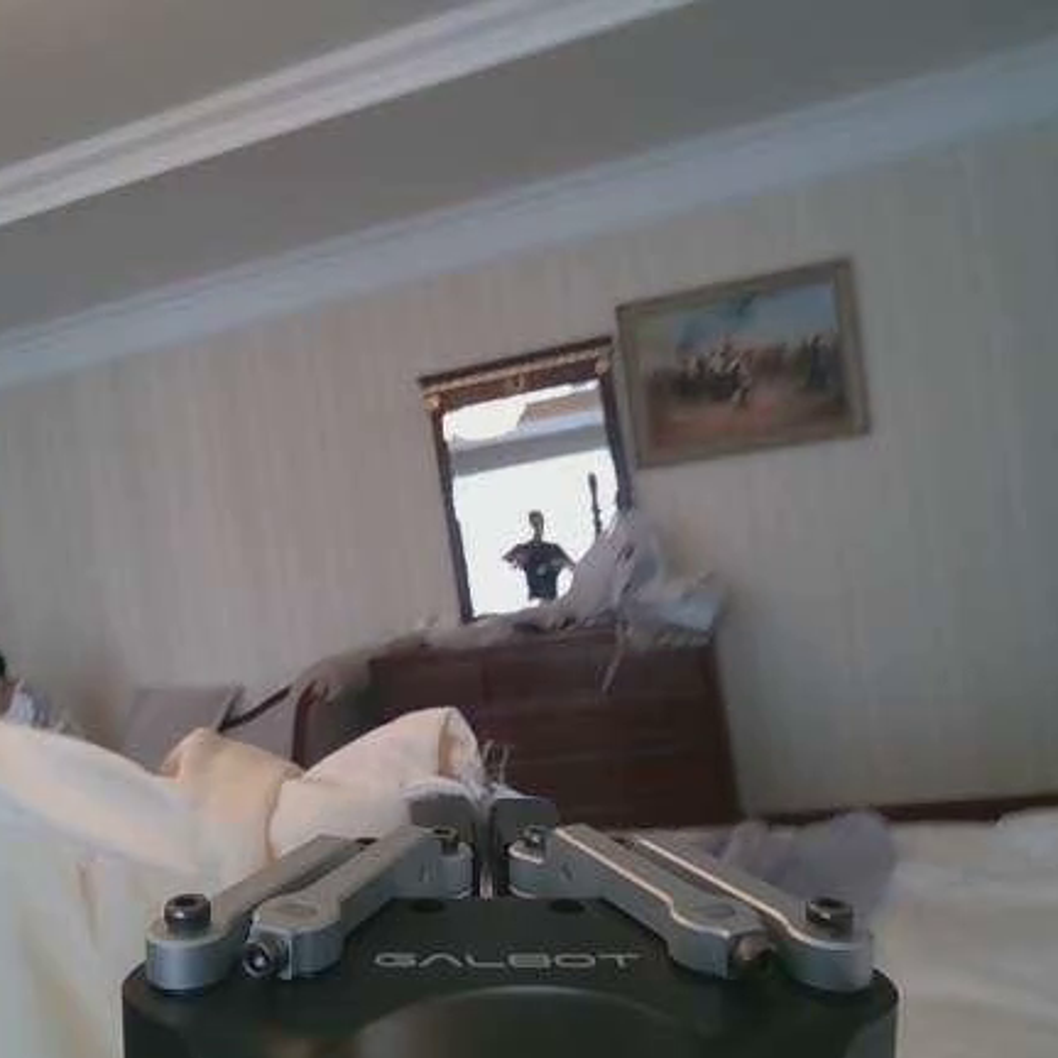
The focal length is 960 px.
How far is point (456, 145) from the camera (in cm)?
311.0
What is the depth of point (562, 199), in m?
3.557
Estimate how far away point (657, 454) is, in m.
3.509
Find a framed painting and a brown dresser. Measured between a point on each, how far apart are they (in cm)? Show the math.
Framed painting: at (738, 366), depth ≈ 339.9 cm
Brown dresser: at (562, 721), depth ≈ 319.3 cm
Gap across the image ≈ 139.7 cm
Depth gap = 339.9 − 319.3 = 20.6 cm
Total distance = √(gap across the image² + depth gap²) = √(139.7² + 20.6²) = 141.2 cm
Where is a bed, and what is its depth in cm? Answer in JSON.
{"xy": [1051, 983], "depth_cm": 98.2}
